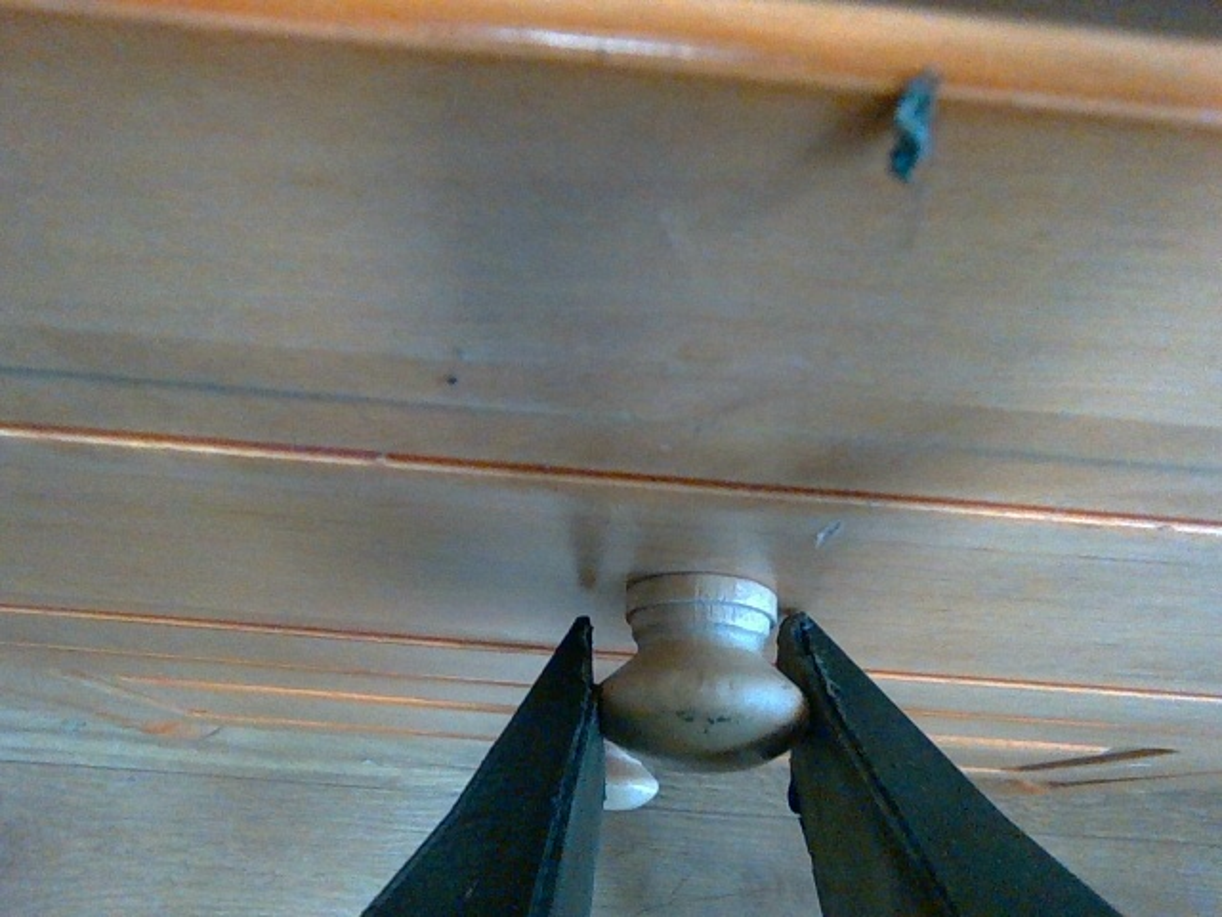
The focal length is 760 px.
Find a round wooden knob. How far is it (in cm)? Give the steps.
Pixel: (699, 688)
Edge pixels: (703, 574), (703, 768)
Size in the image = 768 - 574 = 194 px
True size ≈ 2.0 cm
Distance = focal length × true size / size in the image = 760 × 2.0 / 194 = 7.8 cm
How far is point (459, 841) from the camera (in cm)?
6.3
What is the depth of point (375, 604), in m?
0.099
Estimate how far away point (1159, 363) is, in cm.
4.9
